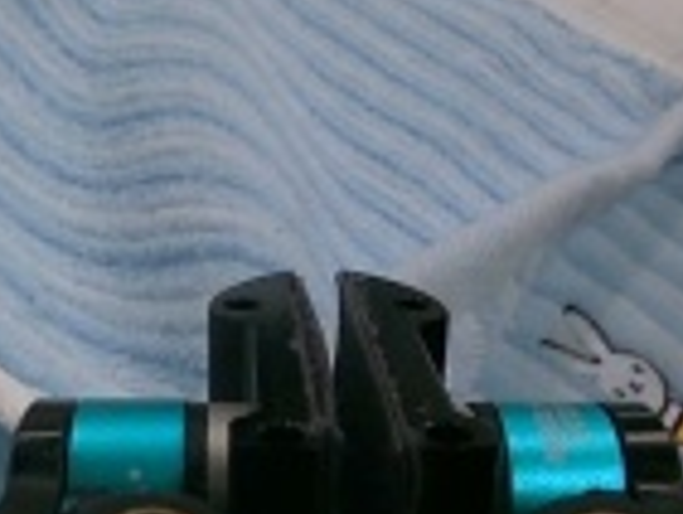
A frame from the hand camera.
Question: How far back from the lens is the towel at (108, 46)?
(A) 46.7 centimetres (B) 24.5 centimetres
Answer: (B)

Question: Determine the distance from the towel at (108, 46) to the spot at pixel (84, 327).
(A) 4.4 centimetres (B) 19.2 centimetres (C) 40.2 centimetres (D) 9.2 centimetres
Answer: (D)

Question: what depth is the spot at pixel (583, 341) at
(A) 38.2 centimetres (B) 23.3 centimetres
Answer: (B)

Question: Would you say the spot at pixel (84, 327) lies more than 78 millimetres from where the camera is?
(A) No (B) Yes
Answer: (B)

